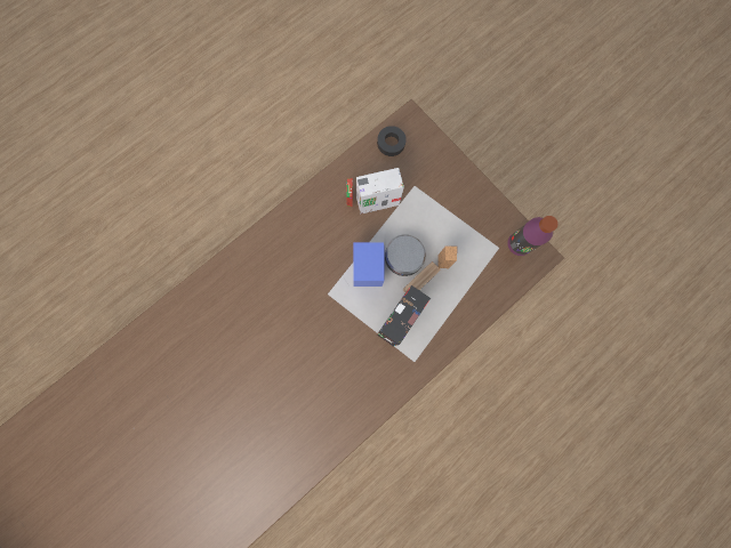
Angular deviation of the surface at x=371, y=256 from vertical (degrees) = 90
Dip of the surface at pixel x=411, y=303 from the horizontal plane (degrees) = 0
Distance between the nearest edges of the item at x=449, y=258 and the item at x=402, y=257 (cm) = 3.1
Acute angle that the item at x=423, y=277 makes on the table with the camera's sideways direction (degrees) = 43
